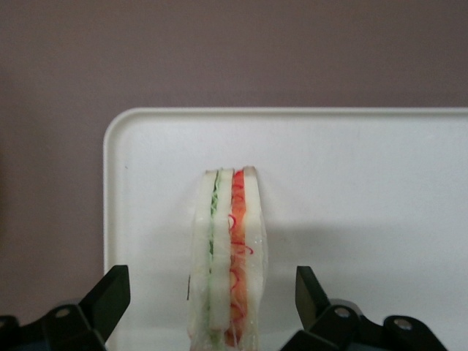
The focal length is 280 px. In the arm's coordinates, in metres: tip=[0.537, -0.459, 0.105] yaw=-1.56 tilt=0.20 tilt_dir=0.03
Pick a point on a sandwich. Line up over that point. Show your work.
Sandwich: at (229, 257)
Spot straight below the gripper: (217, 260)
Error right in the picture ≈ 0.008 m
Error up in the picture ≈ 0.002 m
Picture right, in the arm's axes = (cos(yaw), sin(yaw)) = (cos(-1.56), sin(-1.56)) = (0.011, -1.000)
Picture up, in the arm's axes = (-sin(yaw), cos(yaw)) = (1.000, 0.011)
Move = error right × picture right + error up × picture up = 0.008 × (0.011, -1.000) + 0.002 × (1.000, 0.011) = (0.002, -0.008) m
Target = tip + move = (0.537, -0.459) + (0.002, -0.008) = (0.539, -0.467) m
Distance to move = √(0.002² + (-0.008)²) = 0.008 m
Lined up already (within 0.02 m)? 0.008 < 0.02, so yes
